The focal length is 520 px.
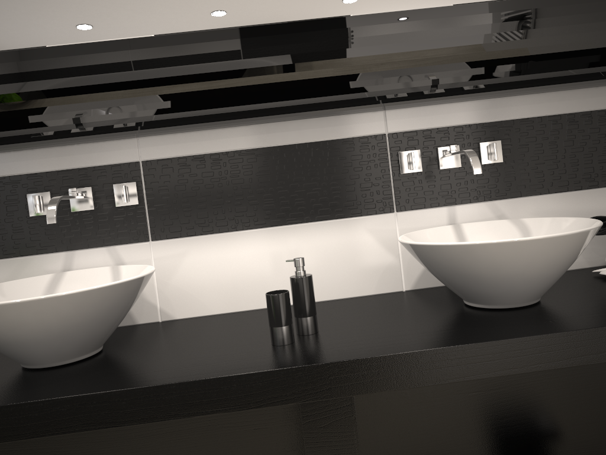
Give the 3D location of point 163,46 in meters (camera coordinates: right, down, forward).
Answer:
(-0.41, -0.48, 1.54)

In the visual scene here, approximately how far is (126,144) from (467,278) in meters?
1.19

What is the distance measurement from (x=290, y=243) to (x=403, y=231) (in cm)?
40

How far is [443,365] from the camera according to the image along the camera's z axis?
1191mm

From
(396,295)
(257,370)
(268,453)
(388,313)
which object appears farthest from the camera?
(396,295)

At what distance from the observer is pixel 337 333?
4.61 ft

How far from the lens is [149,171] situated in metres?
1.80

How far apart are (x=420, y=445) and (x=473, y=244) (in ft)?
2.53

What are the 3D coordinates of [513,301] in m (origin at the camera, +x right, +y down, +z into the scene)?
(0.57, 0.25, 1.43)

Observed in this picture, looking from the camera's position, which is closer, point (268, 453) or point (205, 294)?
point (268, 453)

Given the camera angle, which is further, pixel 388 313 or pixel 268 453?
pixel 268 453

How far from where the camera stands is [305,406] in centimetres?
118

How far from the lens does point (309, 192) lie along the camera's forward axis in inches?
71.9

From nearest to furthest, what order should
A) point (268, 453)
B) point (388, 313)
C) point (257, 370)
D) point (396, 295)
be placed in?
point (257, 370)
point (388, 313)
point (268, 453)
point (396, 295)

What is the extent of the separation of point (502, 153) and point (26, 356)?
1613 mm

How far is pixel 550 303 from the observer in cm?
146

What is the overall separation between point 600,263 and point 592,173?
0.33 m

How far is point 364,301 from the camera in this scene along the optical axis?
1.75m

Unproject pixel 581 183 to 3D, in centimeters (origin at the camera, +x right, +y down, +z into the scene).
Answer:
(99, -10, 187)

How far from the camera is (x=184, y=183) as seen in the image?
1.81 m

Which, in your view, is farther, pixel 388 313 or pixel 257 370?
pixel 388 313

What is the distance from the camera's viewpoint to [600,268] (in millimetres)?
1857

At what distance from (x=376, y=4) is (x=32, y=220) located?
1.33 meters
